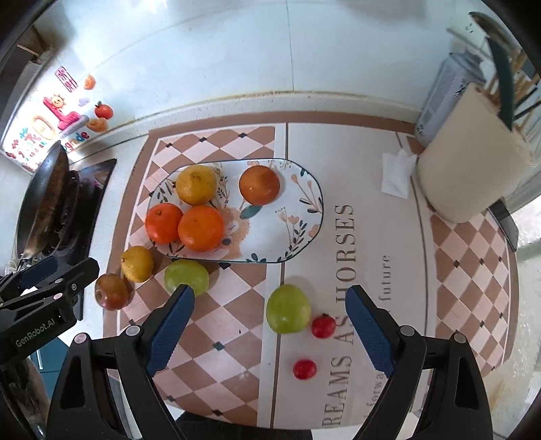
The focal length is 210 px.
The vector from the checkered mat at x=236, y=338 to the reddish apple at x=112, y=291 has a length of 21.1 cm.
The straight-line distance between the yellow citrus at x=137, y=264 and the green apple at x=187, y=277 is 9.3 cm.
Looking through the camera, the checkered mat at x=236, y=338 is about 25.8 cm away.
